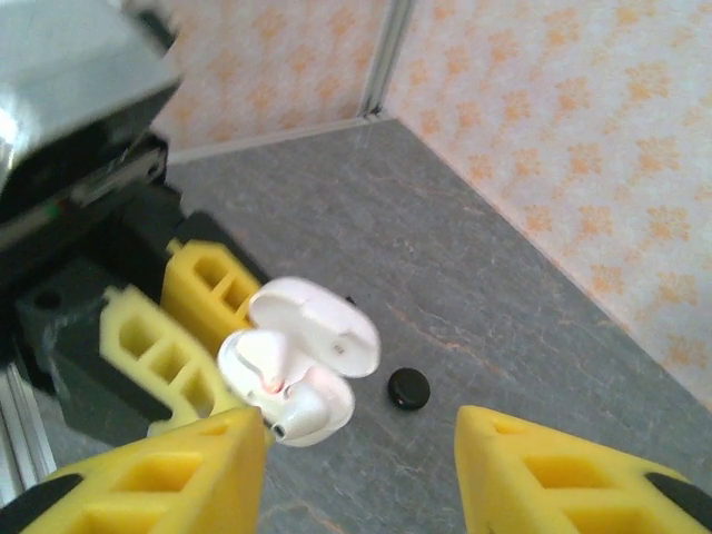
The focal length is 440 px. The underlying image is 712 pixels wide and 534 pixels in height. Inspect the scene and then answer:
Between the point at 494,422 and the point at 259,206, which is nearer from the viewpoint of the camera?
the point at 494,422

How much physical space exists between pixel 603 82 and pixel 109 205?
2.154 feet

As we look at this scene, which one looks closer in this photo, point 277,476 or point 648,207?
point 277,476

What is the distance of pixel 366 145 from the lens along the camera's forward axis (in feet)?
2.651

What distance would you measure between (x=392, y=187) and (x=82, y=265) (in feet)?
2.124

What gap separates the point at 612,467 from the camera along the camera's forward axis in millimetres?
65

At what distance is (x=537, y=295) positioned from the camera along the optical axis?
665mm

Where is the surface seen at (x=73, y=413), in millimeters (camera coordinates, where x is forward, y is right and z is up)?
(130, -87, -45)

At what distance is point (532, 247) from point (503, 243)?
55 millimetres

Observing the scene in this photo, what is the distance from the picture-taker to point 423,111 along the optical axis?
2.805ft

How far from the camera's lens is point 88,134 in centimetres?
8.7

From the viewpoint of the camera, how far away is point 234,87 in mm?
726

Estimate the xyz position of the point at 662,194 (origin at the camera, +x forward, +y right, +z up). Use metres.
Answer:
(0.579, 0.406, 0.093)

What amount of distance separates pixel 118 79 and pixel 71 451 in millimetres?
422

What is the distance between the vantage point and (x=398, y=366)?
52.5 cm

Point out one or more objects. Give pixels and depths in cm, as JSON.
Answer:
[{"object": "grey table", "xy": [478, 244], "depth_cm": 70.7}]

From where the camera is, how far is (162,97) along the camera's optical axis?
9.7 cm

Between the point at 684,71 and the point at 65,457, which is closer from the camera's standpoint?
the point at 65,457
